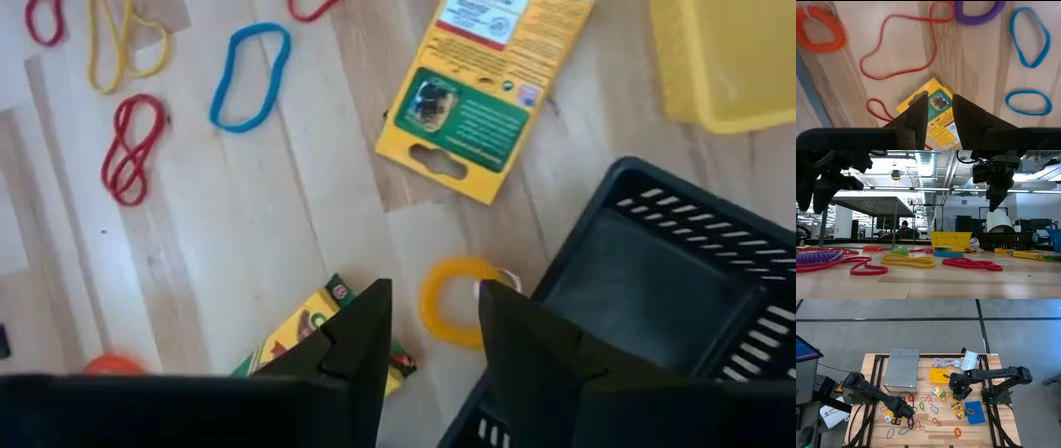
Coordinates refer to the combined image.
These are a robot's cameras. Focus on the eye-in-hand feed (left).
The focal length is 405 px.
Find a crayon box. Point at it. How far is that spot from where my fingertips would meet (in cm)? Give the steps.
Where the fingertips would meet: at (437, 295), depth ≈ 10.9 cm
Crayon box: at (478, 106), depth ≈ 20.4 cm
Forward = object depth - fingertip depth = 20.4 - 10.9 = 9.5 cm
Right of the fingertips ≈ 3.0 cm
Down from the fingertips ≈ -7.9 cm
Straight-line distance = sqrt(forward^2 + right^2 + down^2) = sqrt(9.5^2 + 3.0^2 + (-7.9)^2) = 12.7 cm
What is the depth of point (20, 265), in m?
0.290
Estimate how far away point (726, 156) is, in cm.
19.2
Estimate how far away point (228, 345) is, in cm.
25.6
